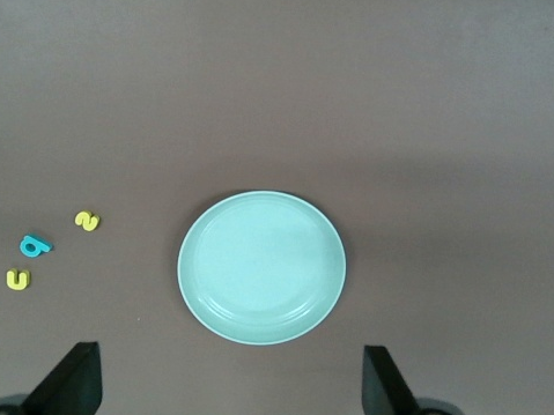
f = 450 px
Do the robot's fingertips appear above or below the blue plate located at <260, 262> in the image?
Below.
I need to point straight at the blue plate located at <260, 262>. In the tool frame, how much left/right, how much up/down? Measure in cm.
right by 0.9; down by 7.0
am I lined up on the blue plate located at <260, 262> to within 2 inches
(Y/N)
N.
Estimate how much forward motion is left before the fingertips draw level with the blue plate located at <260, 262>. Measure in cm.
37.7
